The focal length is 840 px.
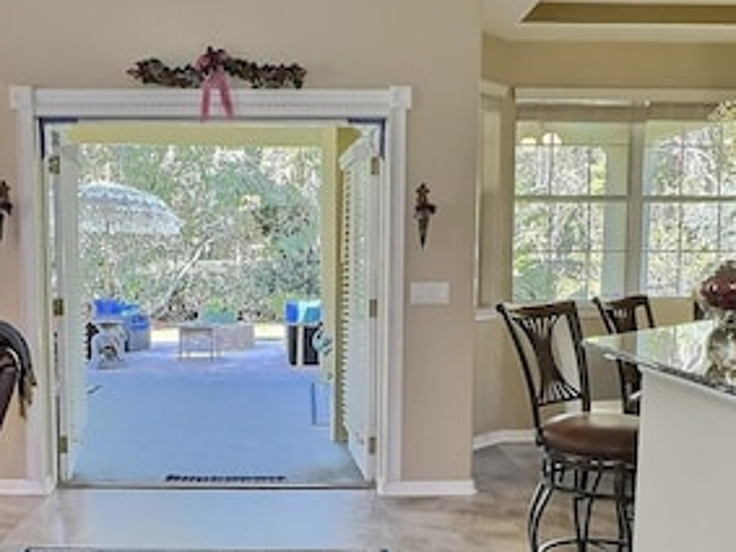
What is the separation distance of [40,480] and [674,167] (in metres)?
4.84

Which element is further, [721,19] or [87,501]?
[721,19]

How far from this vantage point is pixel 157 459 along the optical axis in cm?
541

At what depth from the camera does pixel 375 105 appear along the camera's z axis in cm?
474

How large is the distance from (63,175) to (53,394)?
1.28 meters

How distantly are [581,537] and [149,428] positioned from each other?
405cm

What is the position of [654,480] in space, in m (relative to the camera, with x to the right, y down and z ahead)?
(0.79, 0.58, 2.38)

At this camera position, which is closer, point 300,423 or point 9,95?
point 9,95

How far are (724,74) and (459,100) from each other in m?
2.59

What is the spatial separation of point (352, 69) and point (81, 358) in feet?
8.23

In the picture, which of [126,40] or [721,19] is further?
[721,19]

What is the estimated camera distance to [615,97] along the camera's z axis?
247 inches

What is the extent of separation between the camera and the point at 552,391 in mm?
3345

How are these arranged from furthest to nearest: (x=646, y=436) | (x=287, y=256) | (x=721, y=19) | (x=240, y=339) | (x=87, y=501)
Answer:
1. (x=287, y=256)
2. (x=240, y=339)
3. (x=721, y=19)
4. (x=87, y=501)
5. (x=646, y=436)

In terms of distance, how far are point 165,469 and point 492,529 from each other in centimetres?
214

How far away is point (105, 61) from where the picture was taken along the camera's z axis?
15.2 ft

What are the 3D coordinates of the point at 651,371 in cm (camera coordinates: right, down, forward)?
(77, 27, 236)

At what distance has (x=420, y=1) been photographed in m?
4.77

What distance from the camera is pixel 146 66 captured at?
14.9 ft

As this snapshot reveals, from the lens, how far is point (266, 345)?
12252 mm

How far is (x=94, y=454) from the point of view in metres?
5.54

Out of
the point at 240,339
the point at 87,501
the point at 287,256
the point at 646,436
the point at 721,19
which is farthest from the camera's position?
the point at 287,256

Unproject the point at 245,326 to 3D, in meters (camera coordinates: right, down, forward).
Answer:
(-1.71, 0.72, 11.50)
